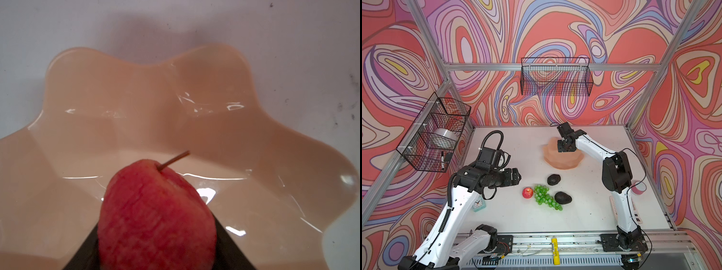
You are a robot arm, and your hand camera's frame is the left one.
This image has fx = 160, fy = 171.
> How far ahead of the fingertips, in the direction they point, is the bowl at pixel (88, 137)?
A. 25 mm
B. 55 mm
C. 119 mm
B. 55 mm
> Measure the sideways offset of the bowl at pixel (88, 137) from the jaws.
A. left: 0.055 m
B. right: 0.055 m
A. left: 0.055 m
